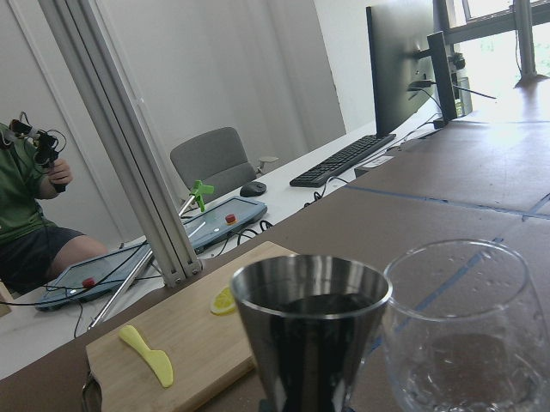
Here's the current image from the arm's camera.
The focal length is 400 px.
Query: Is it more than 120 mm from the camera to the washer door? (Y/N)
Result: not in this picture
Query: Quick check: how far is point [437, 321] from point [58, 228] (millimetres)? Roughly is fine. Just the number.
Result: 1531
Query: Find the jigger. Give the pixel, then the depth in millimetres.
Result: [309, 344], 158 mm
